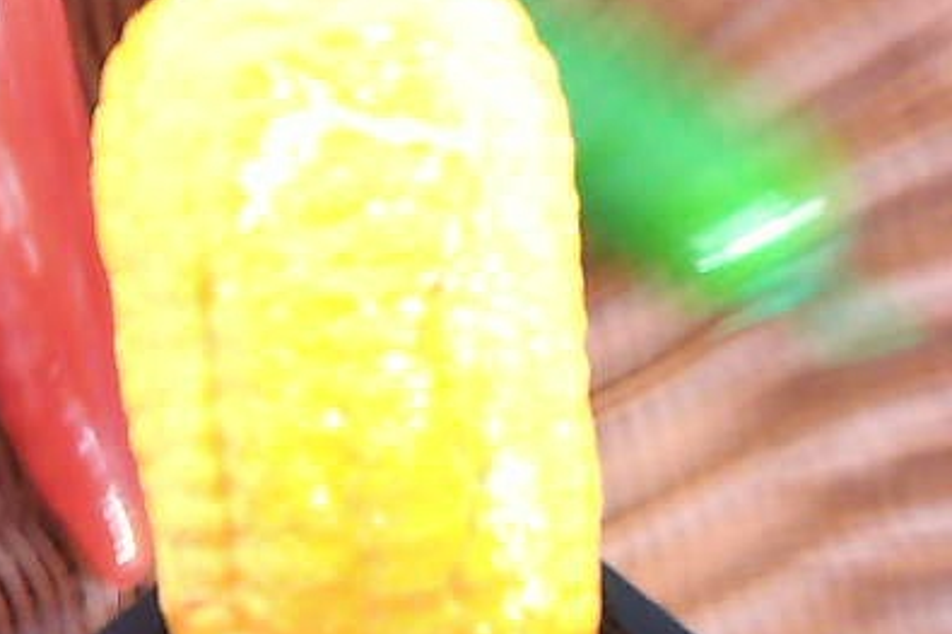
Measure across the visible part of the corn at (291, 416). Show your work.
Physical size ≈ 4.1 cm
Edges: (133, 429), (585, 394)
Size in the image = √((585 − 133)² + (429 − 394)²) = 453 px
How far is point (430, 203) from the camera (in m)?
0.090
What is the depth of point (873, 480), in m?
0.207
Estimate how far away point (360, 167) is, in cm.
9.0
